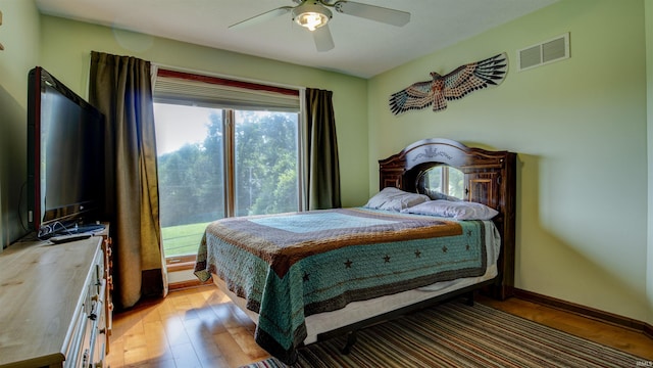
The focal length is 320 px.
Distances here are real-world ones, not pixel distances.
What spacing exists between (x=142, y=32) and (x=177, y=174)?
1.41m

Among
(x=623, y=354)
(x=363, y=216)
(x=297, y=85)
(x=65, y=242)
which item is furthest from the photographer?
(x=297, y=85)

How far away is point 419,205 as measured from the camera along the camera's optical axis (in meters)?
3.27

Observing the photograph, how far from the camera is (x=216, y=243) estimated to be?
8.45ft

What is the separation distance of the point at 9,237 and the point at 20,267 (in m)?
0.65

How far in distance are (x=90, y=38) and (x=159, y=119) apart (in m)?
0.88

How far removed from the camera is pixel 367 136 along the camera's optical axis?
4.72 meters

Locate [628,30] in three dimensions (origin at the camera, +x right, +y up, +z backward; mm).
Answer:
(2170, 1105, -2312)

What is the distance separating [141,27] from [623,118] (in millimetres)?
4079

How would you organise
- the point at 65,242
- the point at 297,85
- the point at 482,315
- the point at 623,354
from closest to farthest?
the point at 65,242, the point at 623,354, the point at 482,315, the point at 297,85

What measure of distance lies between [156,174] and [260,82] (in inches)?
61.5

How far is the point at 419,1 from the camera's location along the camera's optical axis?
8.57 ft

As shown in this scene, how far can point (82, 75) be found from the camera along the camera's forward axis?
9.53ft

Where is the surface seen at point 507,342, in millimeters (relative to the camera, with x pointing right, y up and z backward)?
(1211, -1061, -2148)

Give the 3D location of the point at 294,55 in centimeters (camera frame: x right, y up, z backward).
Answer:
(-38, 150, -376)

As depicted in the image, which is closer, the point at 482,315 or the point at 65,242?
the point at 65,242

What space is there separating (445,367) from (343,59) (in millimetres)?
3317

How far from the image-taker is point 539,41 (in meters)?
2.80

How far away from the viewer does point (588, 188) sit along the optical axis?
8.31ft

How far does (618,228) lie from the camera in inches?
93.7

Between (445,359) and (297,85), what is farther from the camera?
(297,85)

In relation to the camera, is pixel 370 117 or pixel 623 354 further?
pixel 370 117

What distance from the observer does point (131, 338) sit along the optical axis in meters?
2.33
